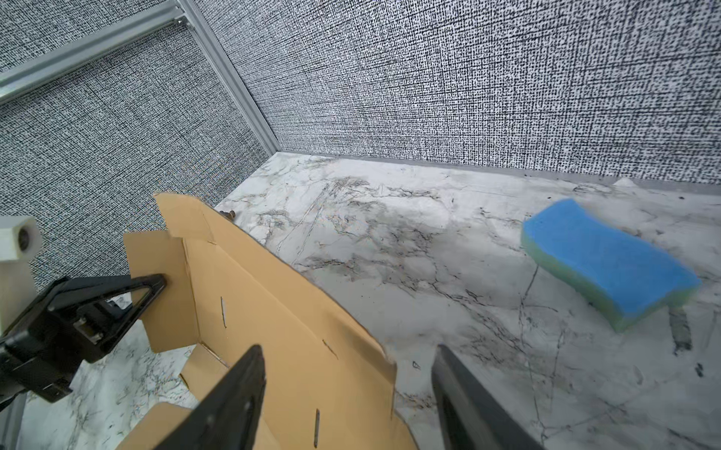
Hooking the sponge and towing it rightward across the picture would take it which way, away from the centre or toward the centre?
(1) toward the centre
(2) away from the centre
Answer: (2) away from the centre
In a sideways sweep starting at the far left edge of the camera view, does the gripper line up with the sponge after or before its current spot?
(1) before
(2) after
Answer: (2) after
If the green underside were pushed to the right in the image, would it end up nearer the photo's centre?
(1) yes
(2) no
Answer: (2) no
